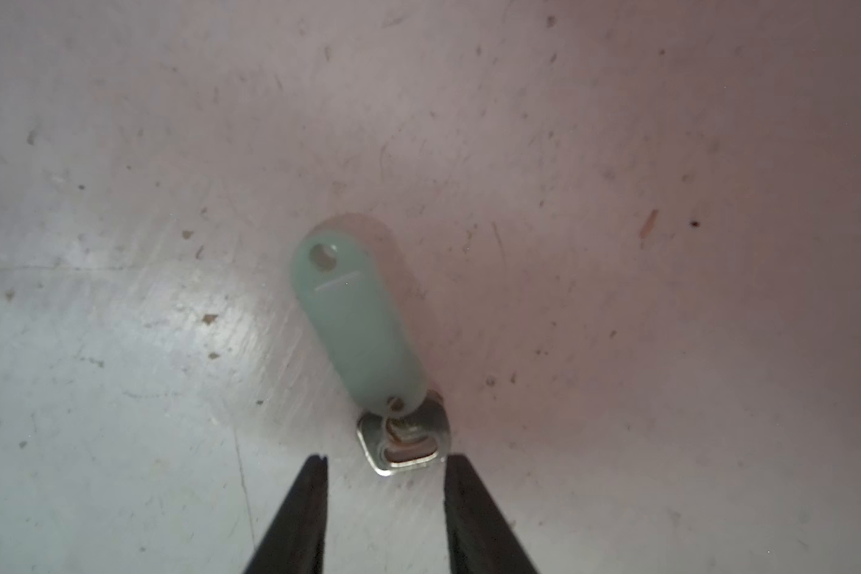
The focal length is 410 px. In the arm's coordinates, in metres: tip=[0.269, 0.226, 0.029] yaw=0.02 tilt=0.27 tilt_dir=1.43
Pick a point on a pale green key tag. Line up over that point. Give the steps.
Pale green key tag: pixel (357, 318)
Spot straight below the gripper: (373, 432)
Gap right in the image ≈ -0.003 m
Gap up in the image ≈ 0.030 m
Image right, in the arm's axes = (cos(yaw), sin(yaw)) = (cos(0.02), sin(0.02)) = (1.000, 0.020)
Image up, in the arm's axes = (-sin(yaw), cos(yaw)) = (-0.020, 1.000)
Move = gap right · image right + gap up · image up = -0.003 · (1.000, 0.020) + 0.030 · (-0.020, 1.000) = (-0.004, 0.030) m
Goal = tip + move = (0.269, 0.226) + (-0.004, 0.030) = (0.265, 0.256) m
Distance to move = √((-0.004)² + 0.030²) = 0.030 m
Lined up to begin with (within 0.02 m)? 0.030 ≥ 0.02, so no
